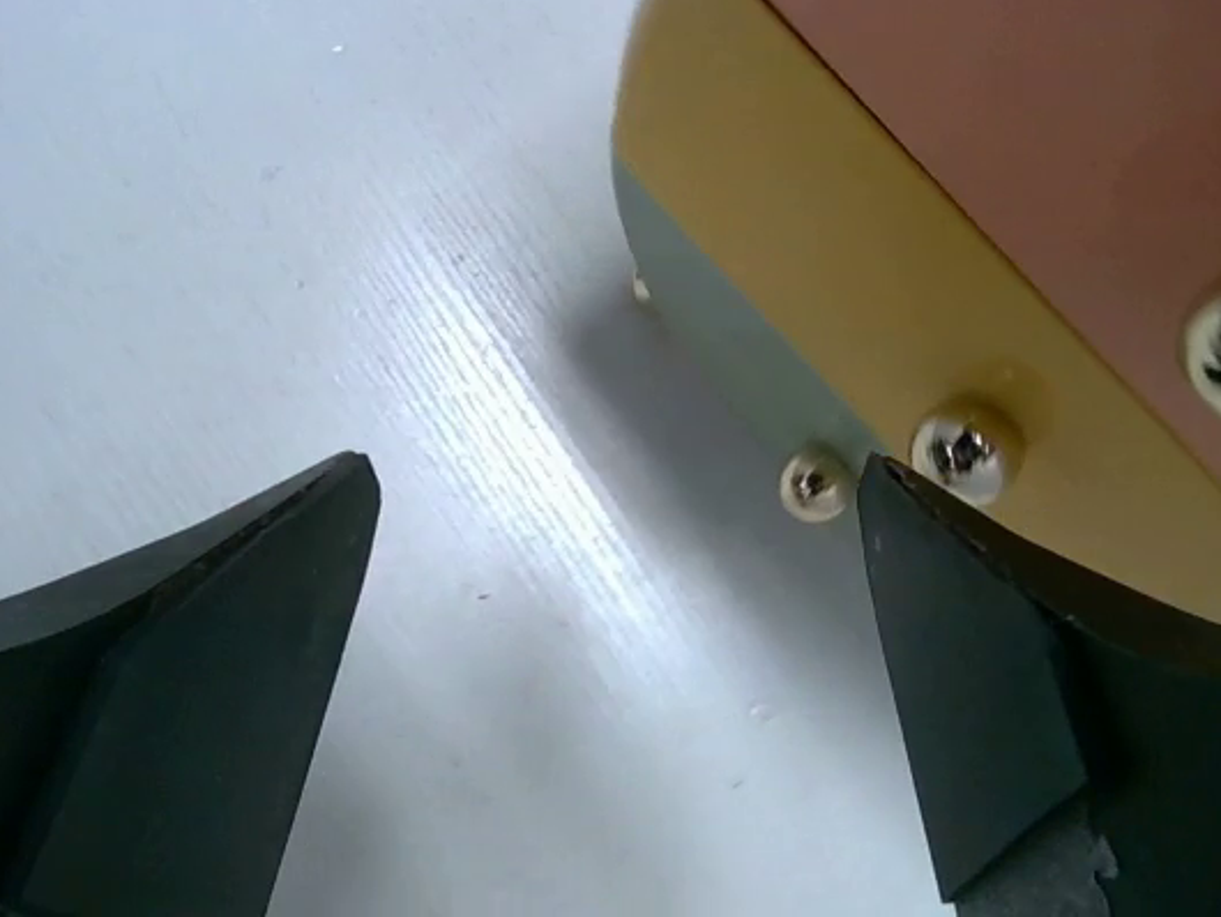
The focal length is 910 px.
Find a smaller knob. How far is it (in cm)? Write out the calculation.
Position in the image: (964, 450)
Opposite edges: (925, 422), (1013, 477)
Span in pixels = √((1013 − 925)² + (477 − 422)²) = 104 px
Physical span ≈ 2.0 cm
Distance from the camera = focal length × physical span / span in pixels = 910 × 2.0 / 104 = 17.5 cm
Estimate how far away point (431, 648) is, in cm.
28.3
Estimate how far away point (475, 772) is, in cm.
27.7
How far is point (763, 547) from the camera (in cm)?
31.1
